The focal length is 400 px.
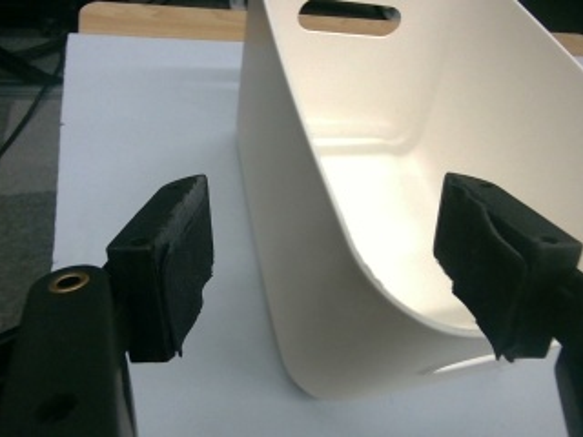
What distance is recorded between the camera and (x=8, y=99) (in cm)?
115.2

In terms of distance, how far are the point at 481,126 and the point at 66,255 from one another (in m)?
0.306

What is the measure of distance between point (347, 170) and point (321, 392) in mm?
193

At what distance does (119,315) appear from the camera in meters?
0.071

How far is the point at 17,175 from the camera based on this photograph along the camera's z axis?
101.1cm

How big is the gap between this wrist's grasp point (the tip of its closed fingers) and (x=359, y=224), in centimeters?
20.9

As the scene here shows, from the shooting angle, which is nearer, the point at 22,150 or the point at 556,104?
the point at 556,104

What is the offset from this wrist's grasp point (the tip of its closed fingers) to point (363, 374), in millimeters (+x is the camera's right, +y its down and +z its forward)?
(23, 70, 57)

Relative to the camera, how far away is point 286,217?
189 mm

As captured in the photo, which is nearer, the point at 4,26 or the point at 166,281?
the point at 166,281

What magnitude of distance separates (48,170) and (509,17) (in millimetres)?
1100

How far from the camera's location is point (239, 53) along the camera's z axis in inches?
16.24

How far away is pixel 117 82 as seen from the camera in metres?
0.353

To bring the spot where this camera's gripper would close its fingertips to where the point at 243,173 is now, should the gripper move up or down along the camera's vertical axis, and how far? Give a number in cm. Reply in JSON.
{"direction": "up", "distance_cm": 3.1}

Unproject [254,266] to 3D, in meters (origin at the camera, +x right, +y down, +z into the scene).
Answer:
(-0.026, 0.034, 0.276)

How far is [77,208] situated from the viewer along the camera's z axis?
274 mm

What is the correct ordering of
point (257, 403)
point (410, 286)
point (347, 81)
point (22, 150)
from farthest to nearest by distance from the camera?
point (22, 150)
point (347, 81)
point (410, 286)
point (257, 403)

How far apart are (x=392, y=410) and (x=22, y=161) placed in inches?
44.76

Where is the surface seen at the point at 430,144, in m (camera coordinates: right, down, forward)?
(0.126, -0.067, 0.354)

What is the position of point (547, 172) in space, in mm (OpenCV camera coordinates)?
(163, -30, 247)

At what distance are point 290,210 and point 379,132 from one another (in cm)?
22.8

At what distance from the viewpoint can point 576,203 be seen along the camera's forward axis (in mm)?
230

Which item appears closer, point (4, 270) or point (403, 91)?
point (403, 91)

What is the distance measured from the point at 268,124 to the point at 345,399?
0.161 meters

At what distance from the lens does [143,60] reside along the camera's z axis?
1.235 feet

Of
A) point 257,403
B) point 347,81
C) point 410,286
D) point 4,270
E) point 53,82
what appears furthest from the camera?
point 53,82

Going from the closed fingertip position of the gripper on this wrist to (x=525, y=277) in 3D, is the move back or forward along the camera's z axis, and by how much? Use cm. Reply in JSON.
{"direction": "back", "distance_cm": 3.4}
